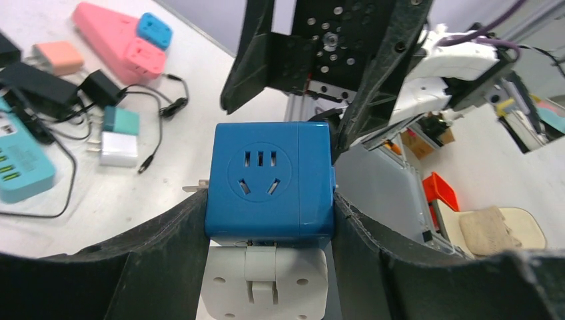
> The black adapter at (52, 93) would vanish from the frame earliest under a pan in which direction, right or left?
A) left B) right
B
> A person faces the camera. To push the teal power strip toward the blue plastic cube socket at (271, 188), which way should they slide it, their left or right?
A) left B) right
A
> If a cord tied at the lens exactly reached the teal power strip, would it be too short for the blue plastic cube socket?
A) no B) yes
A
> If the arm slides the black adapter to the right in the image, does that move it away from or toward the blue plastic cube socket?
A) away from B) toward
B
> Is the teal power strip lost if only the left half of the frame is kept?
A) yes B) no
B
> In OpenGL-style texture coordinates with v = 0 at the bottom of the image, which has the smaller v, the blue plastic cube socket or the black adapter?
A) the black adapter B) the blue plastic cube socket
B
